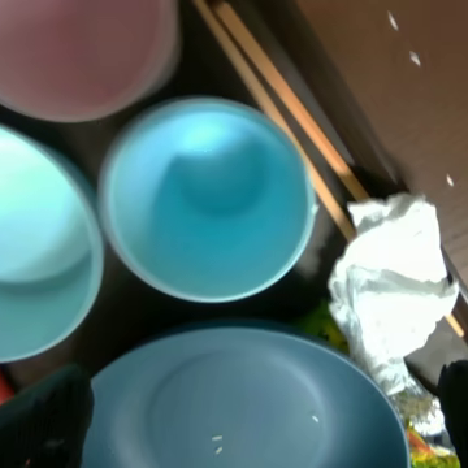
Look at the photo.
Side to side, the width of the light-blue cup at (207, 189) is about 77mm.
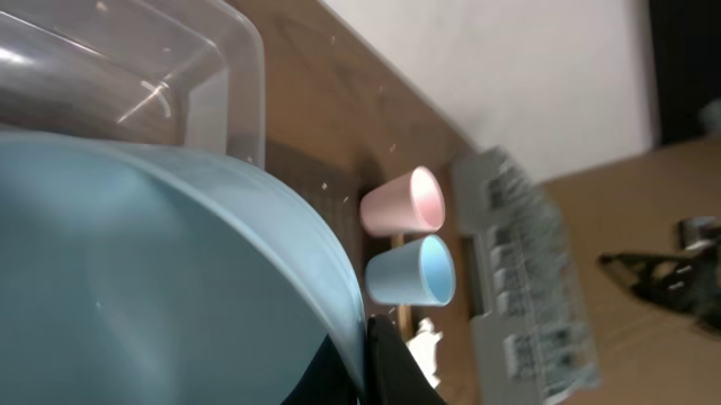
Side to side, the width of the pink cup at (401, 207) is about 66mm.
